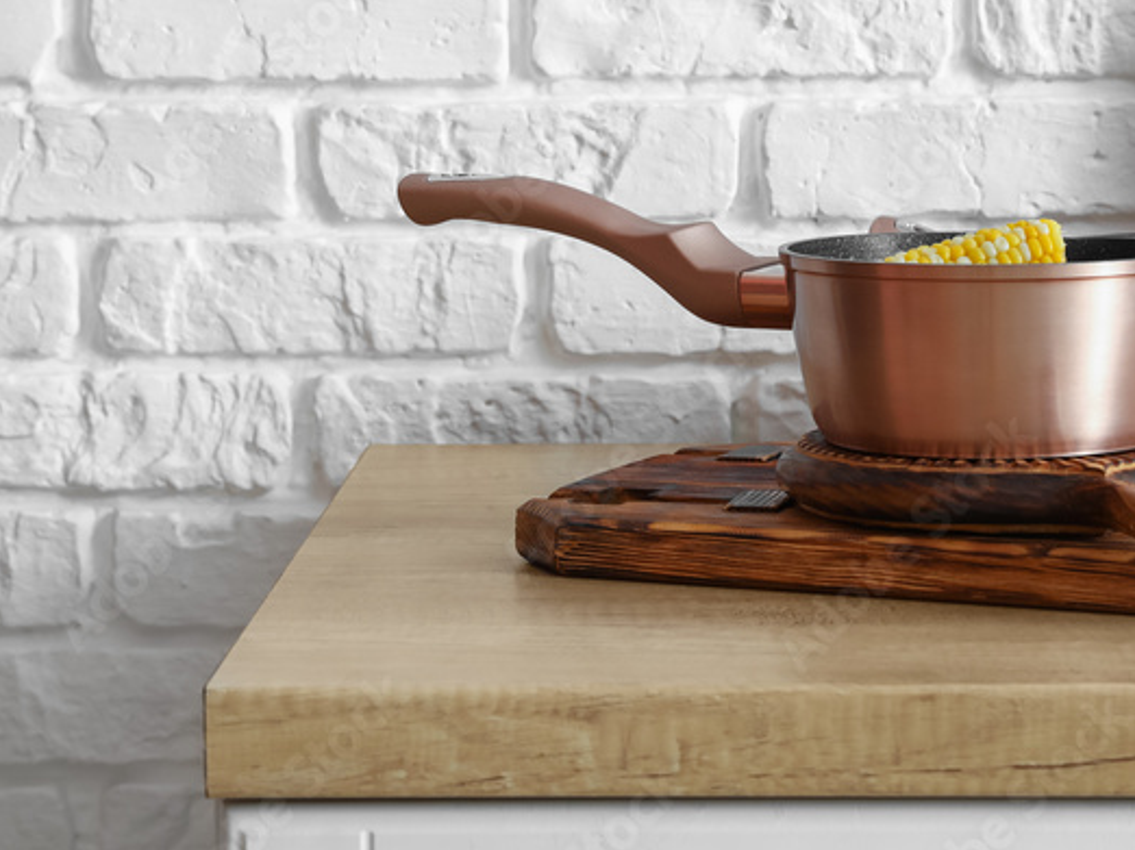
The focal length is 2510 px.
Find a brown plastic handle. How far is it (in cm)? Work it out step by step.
Position in the image: (620, 235)
Edge pixels: (407, 175), (790, 301)
Apparent span = √((790 − 407)² + (301 − 175)²) = 403 px
Actual span ≈ 17.9 cm
Distance = focal length × actual span ÷ apparent span = 2510 × 17.9 ÷ 403 = 111.5 cm
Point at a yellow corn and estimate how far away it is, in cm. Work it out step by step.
Position in the image: (994, 246)
Edge pixels: (888, 257), (1059, 238)
Apparent span = √((1059 − 888)² + (257 − 238)²) = 172 px
Actual span ≈ 7.0 cm
Distance = focal length × actual span ÷ apparent span = 2510 × 7.0 ÷ 172 = 102.2 cm
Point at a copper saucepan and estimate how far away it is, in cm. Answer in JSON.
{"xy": [907, 325], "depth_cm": 98.7}
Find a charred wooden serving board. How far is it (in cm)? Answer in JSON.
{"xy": [994, 570], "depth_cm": 96.4}
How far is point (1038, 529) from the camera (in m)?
0.976
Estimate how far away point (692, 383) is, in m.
1.344
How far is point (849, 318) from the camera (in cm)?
100.2
